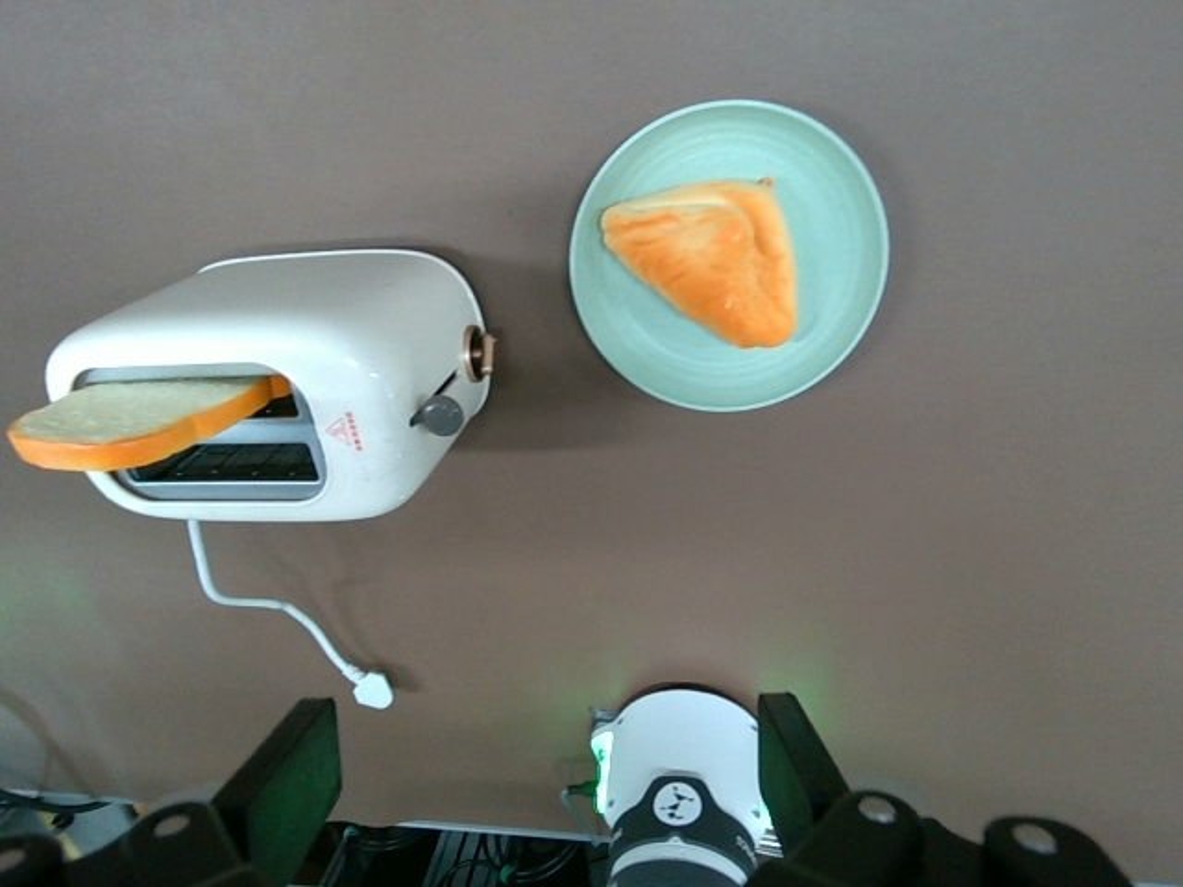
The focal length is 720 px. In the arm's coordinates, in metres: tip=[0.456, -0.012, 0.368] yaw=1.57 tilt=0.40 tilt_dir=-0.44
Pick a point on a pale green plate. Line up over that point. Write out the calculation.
Pale green plate: pixel (841, 255)
Where the gripper would land: (676, 282)
Gap right in the image ≈ 0.101 m
Gap up in the image ≈ 0.010 m
Image right, in the arm's axes = (cos(yaw), sin(yaw)) = (cos(1.57), sin(1.57)) = (0.001, 1.000)
Image up, in the arm's axes = (-sin(yaw), cos(yaw)) = (-1.000, 0.001)
Move = gap right · image right + gap up · image up = 0.101 · (0.001, 1.000) + 0.010 · (-1.000, 0.001) = (-0.010, 0.101) m
Goal = tip + move = (0.456, -0.012) + (-0.010, 0.101) = (0.446, 0.089) m
Length of the move = √((-0.010)² + 0.101²) = 0.101 m
Lined up before the move (within 0.02 m)? 0.101 ≥ 0.02, so no
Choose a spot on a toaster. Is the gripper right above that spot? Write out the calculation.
Toaster: pixel (355, 333)
Where the gripper would land: (676, 282)
Gap right in the image ≈ -0.162 m
Gap up in the image ≈ -0.002 m
Image right, in the arm's axes = (cos(yaw), sin(yaw)) = (cos(1.57), sin(1.57)) = (0.001, 1.000)
Image up, in the arm's axes = (-sin(yaw), cos(yaw)) = (-1.000, 0.001)
Move = gap right · image right + gap up · image up = -0.162 · (0.001, 1.000) + (-0.002) · (-1.000, 0.001) = (0.002, -0.162) m
Goal = tip + move = (0.456, -0.012) + (0.002, -0.162) = (0.458, -0.174) m
Length of the move = √(0.002² + (-0.162)²) = 0.162 m
Lined up (within 0.02 m)? 0.162 ≥ 0.02, so no
